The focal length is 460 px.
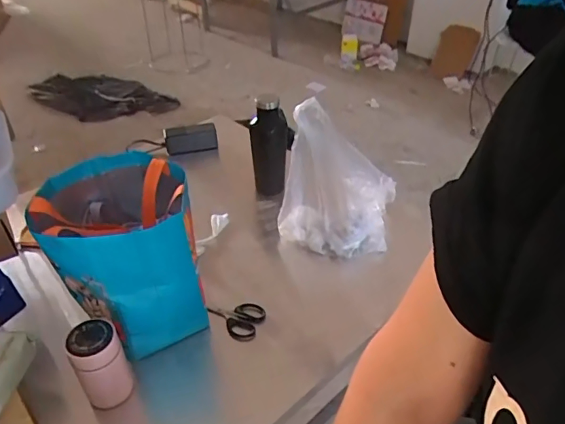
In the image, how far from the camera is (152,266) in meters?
0.637

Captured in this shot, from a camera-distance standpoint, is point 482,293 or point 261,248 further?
point 261,248

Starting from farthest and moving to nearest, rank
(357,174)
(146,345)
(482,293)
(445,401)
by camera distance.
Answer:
1. (357,174)
2. (146,345)
3. (445,401)
4. (482,293)

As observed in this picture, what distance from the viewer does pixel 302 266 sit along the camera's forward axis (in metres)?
0.906

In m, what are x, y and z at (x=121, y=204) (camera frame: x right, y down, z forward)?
(-0.285, -0.014, 0.819)

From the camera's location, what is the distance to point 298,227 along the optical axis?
933 mm

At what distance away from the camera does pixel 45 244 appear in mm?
608

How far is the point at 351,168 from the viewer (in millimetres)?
890

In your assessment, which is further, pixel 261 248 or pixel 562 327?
pixel 261 248

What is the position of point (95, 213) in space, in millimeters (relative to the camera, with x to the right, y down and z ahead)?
(-309, 2, 766)

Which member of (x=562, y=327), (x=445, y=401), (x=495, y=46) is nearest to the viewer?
(x=562, y=327)

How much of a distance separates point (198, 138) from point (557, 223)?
1.114m

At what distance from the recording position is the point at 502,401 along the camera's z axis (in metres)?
0.277

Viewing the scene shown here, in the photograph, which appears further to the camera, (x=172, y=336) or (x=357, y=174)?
(x=357, y=174)

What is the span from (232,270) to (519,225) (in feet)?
2.231

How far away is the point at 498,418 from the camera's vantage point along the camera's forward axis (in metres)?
0.280

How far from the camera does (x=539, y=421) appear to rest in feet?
0.810

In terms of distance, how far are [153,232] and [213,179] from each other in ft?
2.037

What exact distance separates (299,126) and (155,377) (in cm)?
51.1

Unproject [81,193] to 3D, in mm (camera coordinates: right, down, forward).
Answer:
(-329, -29, 758)

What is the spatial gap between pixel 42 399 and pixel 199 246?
36.4cm

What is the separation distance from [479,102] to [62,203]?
2.192 meters

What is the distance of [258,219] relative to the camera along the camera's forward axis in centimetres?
101.2
